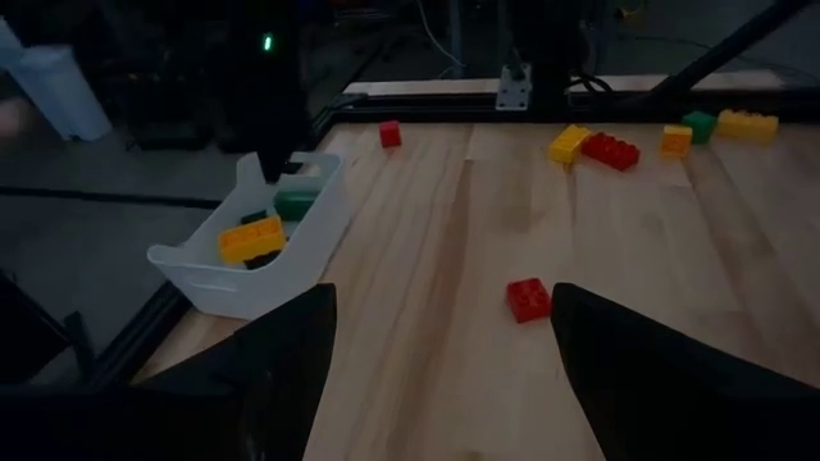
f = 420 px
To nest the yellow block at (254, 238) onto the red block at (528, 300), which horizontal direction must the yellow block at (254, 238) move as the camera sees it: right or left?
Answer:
Right.
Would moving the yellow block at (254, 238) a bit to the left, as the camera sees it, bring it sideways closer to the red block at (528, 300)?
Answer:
No.
